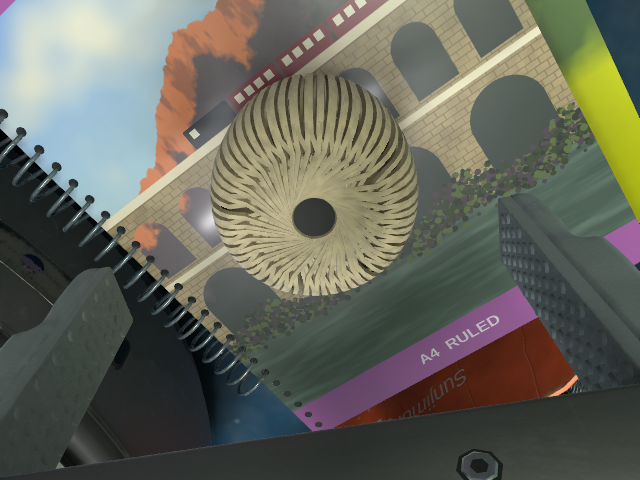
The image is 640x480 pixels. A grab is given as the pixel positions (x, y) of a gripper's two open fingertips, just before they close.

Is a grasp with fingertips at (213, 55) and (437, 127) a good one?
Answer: No

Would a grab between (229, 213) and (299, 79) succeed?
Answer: No

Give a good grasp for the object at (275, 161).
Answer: [[194, 176], [432, 180]]

